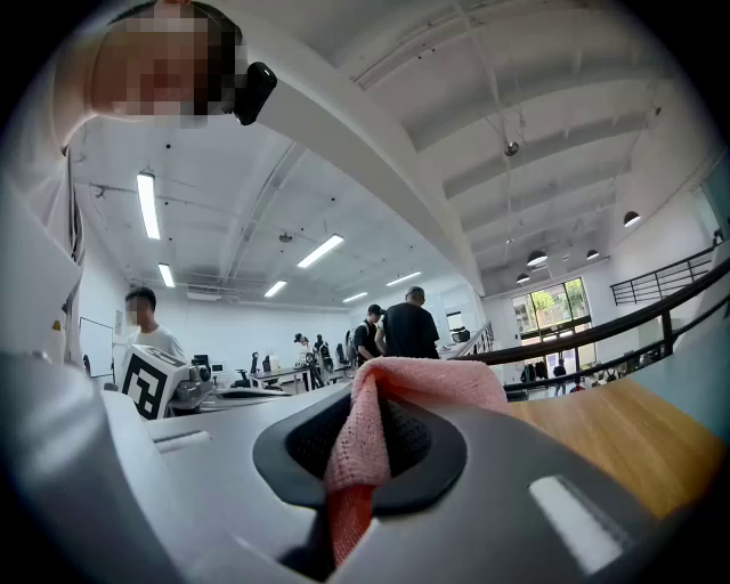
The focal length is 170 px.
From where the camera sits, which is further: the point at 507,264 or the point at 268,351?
the point at 507,264

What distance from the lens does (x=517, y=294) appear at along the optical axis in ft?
19.142

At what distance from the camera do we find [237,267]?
437.0 cm

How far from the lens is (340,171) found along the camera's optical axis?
2.527 meters

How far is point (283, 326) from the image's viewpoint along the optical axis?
241.50 inches

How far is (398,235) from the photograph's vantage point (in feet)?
15.720

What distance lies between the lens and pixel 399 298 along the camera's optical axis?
6.701 meters

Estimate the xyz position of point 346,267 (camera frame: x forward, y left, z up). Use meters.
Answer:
(6.212, 0.597, 1.111)

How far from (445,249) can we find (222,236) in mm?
4428

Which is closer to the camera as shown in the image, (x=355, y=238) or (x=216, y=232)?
(x=216, y=232)

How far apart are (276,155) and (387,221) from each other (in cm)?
288.6

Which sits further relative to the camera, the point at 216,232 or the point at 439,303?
the point at 439,303

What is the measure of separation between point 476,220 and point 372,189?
4.658 m

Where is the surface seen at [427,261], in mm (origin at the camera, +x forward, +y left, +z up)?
(6232, -2438, 1369)

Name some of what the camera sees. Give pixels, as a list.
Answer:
- cloth (365, 436)

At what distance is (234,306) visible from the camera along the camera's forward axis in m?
5.229

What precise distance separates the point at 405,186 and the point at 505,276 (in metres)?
7.783

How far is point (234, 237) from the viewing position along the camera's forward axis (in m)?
3.117
